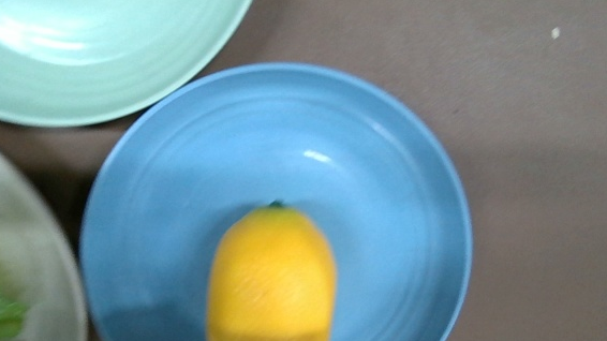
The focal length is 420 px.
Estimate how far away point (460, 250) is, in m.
0.22
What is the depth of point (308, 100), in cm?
21.1
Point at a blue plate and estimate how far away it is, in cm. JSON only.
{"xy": [390, 184], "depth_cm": 22.3}
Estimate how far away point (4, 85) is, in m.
0.19
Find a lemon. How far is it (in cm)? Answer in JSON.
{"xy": [270, 295], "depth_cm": 17.7}
